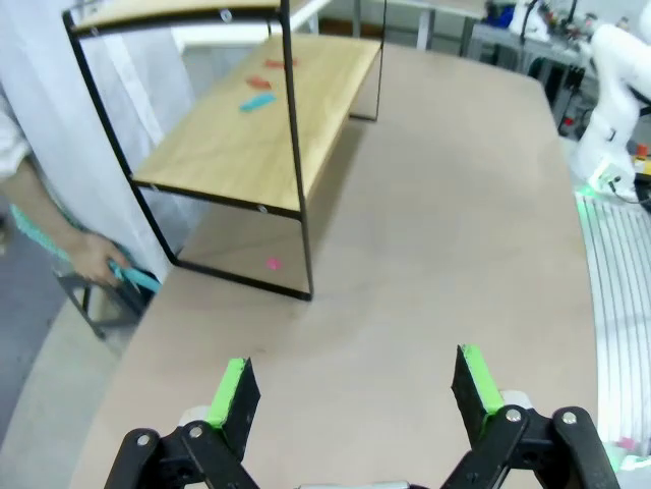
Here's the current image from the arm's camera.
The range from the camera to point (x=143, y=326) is 43.0 centimetres.
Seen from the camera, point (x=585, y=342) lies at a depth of 39.9 centimetres.
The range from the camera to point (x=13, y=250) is 154.1 centimetres.
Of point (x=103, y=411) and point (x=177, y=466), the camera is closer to point (x=177, y=466).
